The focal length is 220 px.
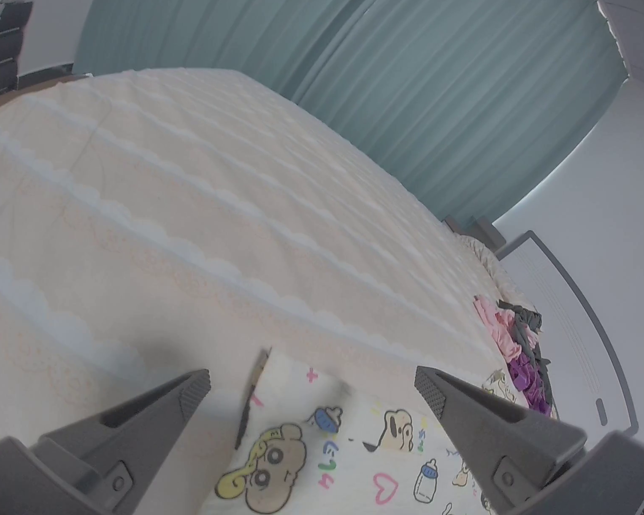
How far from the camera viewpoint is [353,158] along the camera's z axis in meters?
0.676

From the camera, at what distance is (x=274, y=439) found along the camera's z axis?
8.4cm

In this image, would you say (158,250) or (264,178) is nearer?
(158,250)

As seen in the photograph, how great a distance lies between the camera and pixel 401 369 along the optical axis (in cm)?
18.1

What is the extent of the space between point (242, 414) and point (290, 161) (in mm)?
333

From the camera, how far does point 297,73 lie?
95.4cm

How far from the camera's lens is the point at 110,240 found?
0.096 m

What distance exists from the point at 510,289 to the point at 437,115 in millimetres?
1057

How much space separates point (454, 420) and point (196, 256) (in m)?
0.160

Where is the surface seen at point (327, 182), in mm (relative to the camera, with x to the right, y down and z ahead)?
(9, -127, 363)

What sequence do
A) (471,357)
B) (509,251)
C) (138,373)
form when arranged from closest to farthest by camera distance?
1. (138,373)
2. (471,357)
3. (509,251)

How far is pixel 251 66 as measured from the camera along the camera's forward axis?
2.998ft

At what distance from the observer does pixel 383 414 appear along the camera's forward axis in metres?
0.127

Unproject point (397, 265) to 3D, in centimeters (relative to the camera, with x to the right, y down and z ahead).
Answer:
(11.4, 1.2, 32.1)

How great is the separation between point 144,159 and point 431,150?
1.493 metres

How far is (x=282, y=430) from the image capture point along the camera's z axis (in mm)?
89

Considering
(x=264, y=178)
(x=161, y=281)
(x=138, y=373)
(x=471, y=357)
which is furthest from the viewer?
(x=471, y=357)

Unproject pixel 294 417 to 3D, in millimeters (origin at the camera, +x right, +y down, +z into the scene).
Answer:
(-14, 83, 97)

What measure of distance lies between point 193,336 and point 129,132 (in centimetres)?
21.8

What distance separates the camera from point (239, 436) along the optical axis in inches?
3.09

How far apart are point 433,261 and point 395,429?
0.427 metres

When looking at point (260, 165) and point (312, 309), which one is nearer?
point (312, 309)

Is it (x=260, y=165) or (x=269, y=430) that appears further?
(x=260, y=165)
